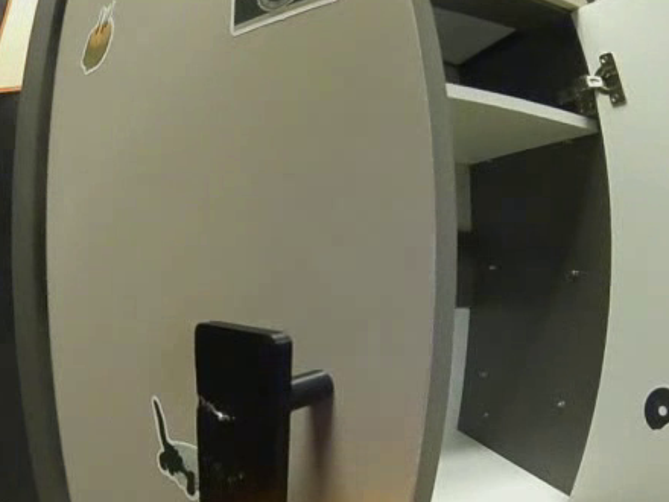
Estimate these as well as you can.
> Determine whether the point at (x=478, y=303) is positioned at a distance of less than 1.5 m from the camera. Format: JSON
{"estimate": true}
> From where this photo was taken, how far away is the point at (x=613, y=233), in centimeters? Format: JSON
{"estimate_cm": 41.4}
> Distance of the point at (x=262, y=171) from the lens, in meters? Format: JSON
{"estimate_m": 0.139}
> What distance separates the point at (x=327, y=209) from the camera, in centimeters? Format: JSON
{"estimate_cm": 12.7}
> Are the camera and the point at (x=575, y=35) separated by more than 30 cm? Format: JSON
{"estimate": true}
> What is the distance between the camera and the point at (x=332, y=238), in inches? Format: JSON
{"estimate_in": 5.0}
